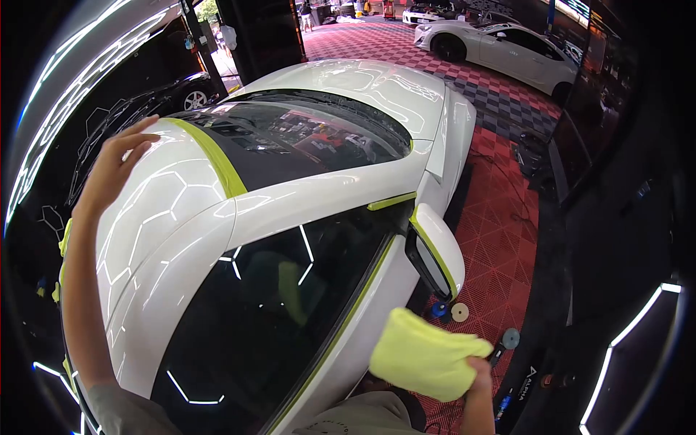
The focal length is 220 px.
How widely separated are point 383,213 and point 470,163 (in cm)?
194.9

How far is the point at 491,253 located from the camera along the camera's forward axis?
143.7cm

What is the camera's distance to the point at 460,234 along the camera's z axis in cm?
157.9

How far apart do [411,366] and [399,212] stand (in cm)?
37.9

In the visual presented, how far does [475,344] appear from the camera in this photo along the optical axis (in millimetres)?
270

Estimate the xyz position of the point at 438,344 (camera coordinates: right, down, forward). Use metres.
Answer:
(0.136, 0.175, 0.277)

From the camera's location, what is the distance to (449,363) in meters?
0.270

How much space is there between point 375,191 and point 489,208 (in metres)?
1.678

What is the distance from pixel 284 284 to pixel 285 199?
28.6cm

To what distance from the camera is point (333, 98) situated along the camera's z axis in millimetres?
1032

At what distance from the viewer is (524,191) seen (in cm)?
169.4

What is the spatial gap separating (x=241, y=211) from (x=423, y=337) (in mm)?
327

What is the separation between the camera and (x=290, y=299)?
1.732ft

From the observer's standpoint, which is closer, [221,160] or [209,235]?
[209,235]

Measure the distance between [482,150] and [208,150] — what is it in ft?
8.513

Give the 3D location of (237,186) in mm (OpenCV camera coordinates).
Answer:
(-178, -65, 326)

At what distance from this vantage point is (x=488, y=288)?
1311mm

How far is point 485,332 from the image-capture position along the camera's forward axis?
3.776 feet

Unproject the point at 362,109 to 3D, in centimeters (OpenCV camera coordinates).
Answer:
(7.7, -56.8, 97.3)
